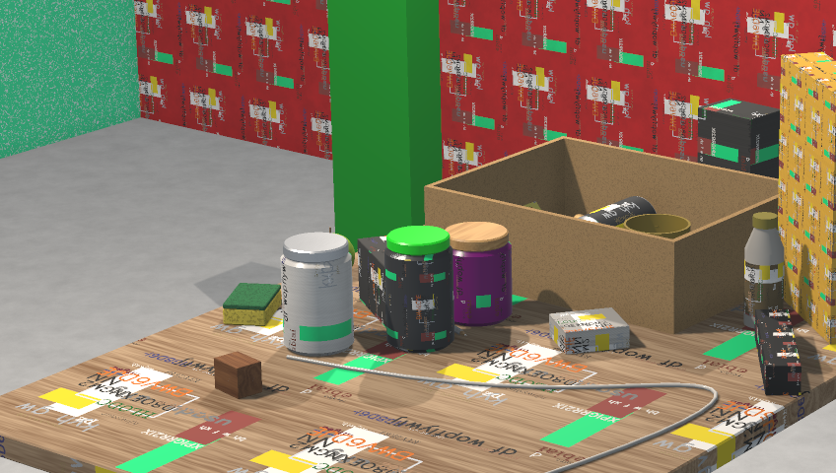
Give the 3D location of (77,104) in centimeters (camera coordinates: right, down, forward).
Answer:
(-90.8, -35.1, 707.6)

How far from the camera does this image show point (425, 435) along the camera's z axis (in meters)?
2.978

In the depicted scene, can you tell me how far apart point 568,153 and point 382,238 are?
0.407 metres

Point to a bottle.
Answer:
(763,268)

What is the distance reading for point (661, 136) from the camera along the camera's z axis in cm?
609.9

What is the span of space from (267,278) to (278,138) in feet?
3.479

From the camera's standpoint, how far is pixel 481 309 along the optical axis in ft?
10.836

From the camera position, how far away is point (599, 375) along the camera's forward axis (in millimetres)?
3142

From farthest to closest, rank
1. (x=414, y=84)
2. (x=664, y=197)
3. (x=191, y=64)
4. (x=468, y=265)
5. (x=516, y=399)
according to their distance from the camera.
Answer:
1. (x=191, y=64)
2. (x=414, y=84)
3. (x=664, y=197)
4. (x=468, y=265)
5. (x=516, y=399)

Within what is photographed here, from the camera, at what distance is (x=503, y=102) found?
639.0cm

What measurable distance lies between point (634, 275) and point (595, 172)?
403 mm

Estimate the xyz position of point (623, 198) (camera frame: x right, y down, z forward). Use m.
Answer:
(0.282, -0.052, 3.647)

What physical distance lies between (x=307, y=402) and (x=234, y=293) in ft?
1.094

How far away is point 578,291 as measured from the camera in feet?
11.008

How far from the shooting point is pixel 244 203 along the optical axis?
6477 mm

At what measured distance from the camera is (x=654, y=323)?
3.288 meters

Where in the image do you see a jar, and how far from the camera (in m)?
(481,273), 3.288 m

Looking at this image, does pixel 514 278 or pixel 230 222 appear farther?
pixel 230 222
